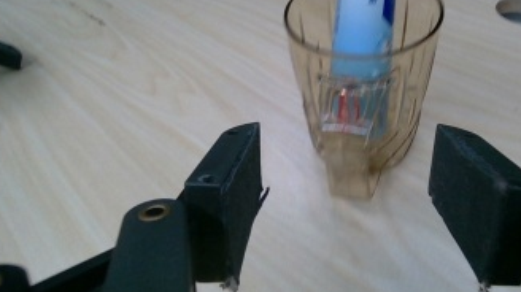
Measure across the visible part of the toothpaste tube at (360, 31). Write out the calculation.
Real size ≈ 2.8 cm
Endpoints: (333, 29), (392, 35)
Size in the image = √((392 − 333)² + (35 − 29)²) = 59 px
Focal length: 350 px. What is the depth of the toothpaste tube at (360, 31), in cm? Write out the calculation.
Distance = focal length × real size ÷ size in the image = 350 × 2.8 ÷ 59 = 16.6 cm
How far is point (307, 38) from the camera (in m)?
0.189
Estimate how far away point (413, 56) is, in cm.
15.9
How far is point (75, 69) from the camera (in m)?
0.331
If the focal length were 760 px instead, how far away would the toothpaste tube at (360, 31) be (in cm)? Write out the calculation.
Distance = focal length × real size ÷ size in the image = 760 × 2.8 ÷ 59 = 36.1 cm
